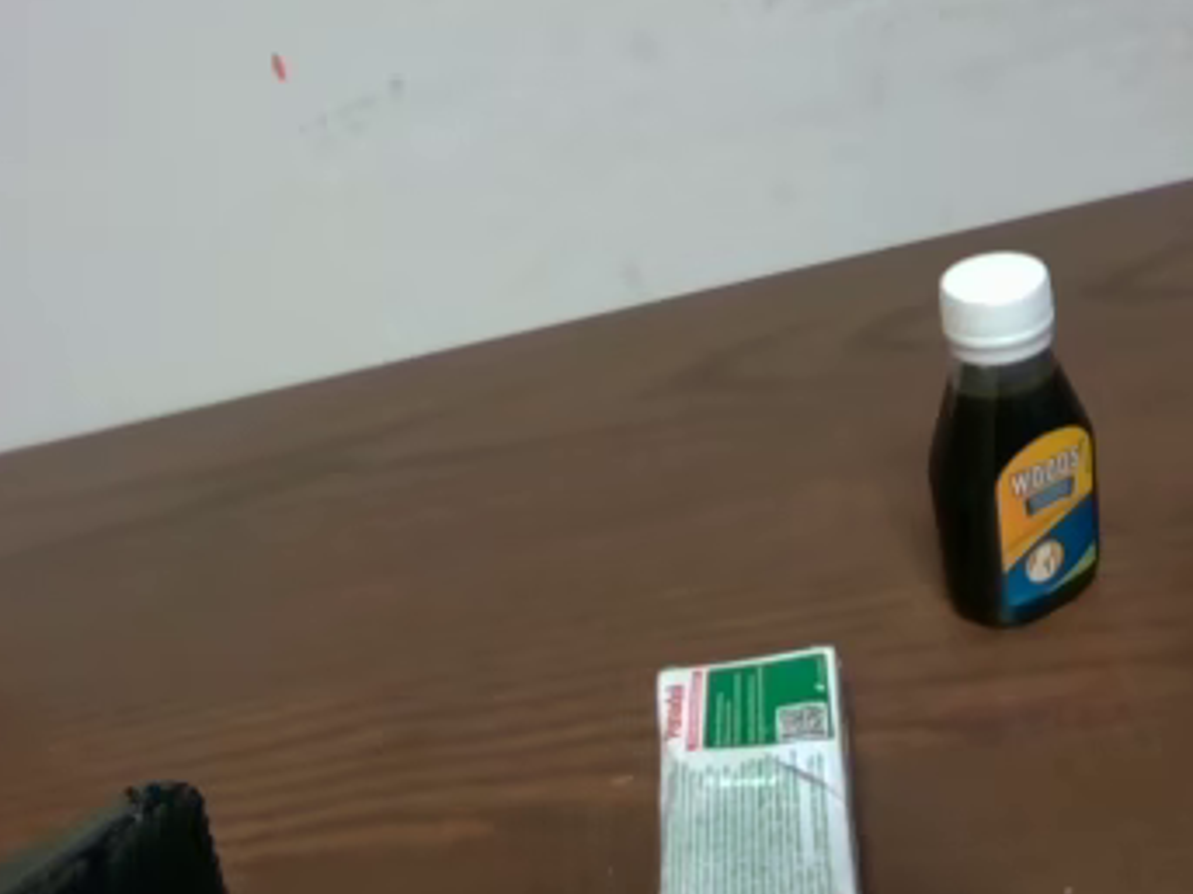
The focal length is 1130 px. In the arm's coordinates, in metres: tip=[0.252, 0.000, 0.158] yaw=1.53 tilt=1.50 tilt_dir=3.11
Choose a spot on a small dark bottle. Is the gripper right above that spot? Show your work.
Small dark bottle: pixel (1013, 433)
Spot straight below the gripper: below the image
Error right in the image ≈ 0.064 m
Error up in the image ≈ 0.207 m
Image right, in the arm's axes = (cos(yaw), sin(yaw)) = (cos(1.53), sin(1.53)) = (0.041, 0.999)
Image up, in the arm's axes = (-sin(yaw), cos(yaw)) = (-0.999, 0.041)
Move = error right × image right + error up × image up = 0.064 × (0.041, 0.999) + 0.207 × (-0.999, 0.041) = (-0.204, 0.072) m
New position = tip + move = (0.252, 0.000) + (-0.204, 0.072) = (0.048, 0.072) m
Length of the move = √((-0.204)² + 0.072²) = 0.216 m
Lined up (within 0.02 m)? 0.216 ≥ 0.02, so no
